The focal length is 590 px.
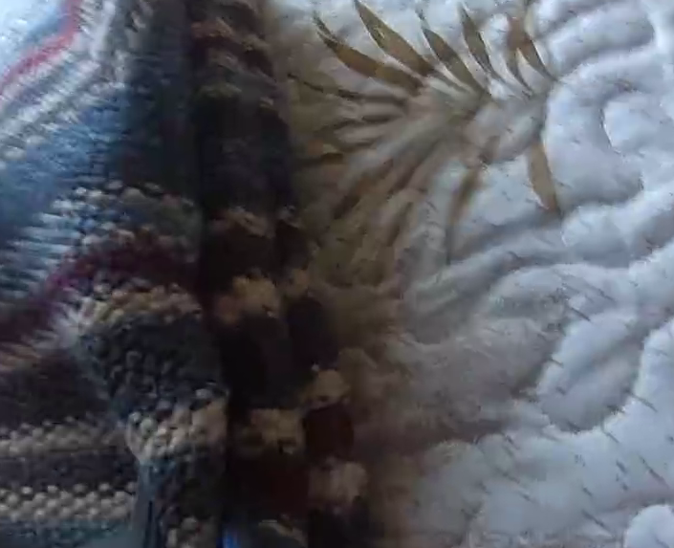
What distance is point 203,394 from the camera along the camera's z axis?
11.0 cm

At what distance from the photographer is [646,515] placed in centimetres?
9.7

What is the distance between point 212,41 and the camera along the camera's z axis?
16.0cm

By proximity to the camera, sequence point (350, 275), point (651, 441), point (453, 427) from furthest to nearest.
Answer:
1. point (350, 275)
2. point (453, 427)
3. point (651, 441)

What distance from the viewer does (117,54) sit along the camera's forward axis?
13.9 cm

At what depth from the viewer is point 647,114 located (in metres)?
0.119

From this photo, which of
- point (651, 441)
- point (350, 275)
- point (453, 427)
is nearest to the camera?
point (651, 441)

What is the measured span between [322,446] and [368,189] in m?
0.067

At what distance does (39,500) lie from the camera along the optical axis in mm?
119

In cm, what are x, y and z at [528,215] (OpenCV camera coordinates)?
(4.4, -1.4, 12.8)

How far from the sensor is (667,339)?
0.105 m

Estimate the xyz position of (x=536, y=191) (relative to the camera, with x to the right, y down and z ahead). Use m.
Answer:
(0.046, -0.019, 0.129)

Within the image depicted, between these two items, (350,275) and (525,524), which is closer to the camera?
(525,524)

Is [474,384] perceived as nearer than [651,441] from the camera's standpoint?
No

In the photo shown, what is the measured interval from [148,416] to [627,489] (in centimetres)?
9.6

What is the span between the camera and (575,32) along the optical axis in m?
0.134

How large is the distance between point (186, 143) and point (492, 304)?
0.257 feet

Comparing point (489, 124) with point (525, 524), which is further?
point (489, 124)

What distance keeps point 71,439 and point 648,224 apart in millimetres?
137

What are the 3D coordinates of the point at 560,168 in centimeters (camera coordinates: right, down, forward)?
(5.2, -2.5, 12.7)

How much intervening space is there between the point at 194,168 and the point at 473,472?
92 millimetres

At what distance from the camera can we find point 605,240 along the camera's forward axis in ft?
0.387

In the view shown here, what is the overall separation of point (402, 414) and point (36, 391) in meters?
0.087
